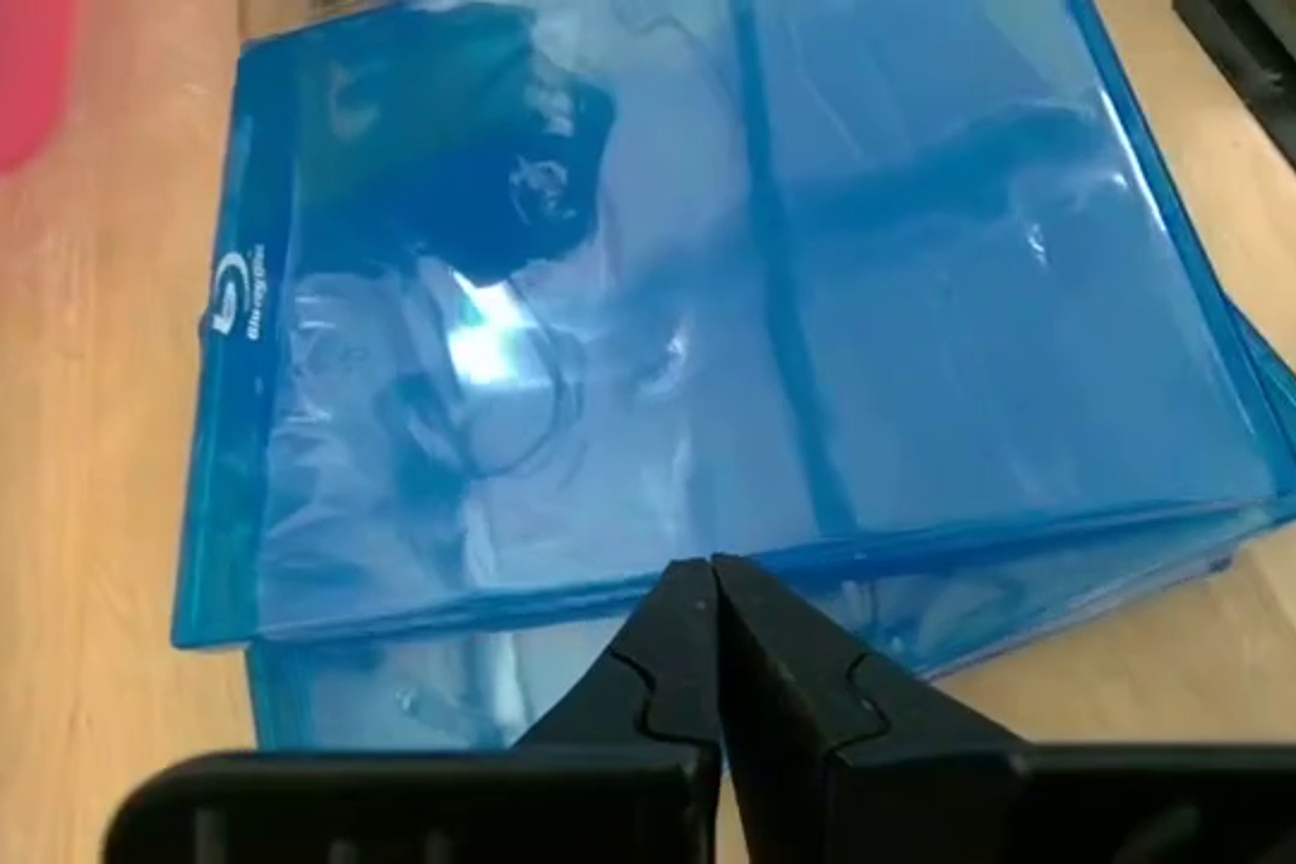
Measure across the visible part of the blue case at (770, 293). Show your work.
Physical size ≈ 17.3 cm
Edges: (204, 330), (1205, 266)
Size in pixels = √((1205 - 204)² + (330 - 266)²) = 1003 px
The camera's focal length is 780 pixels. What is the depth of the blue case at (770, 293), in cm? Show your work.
Distance from the camera = focal length × physical size / size in pixels = 780 × 17.3 / 1003 = 13.5 cm
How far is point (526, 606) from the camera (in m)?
0.119
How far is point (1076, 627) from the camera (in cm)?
13.5
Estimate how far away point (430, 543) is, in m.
0.126
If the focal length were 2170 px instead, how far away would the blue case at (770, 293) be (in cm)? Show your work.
Distance from the camera = focal length × physical size / size in pixels = 2170 × 17.3 / 1003 = 37.4 cm
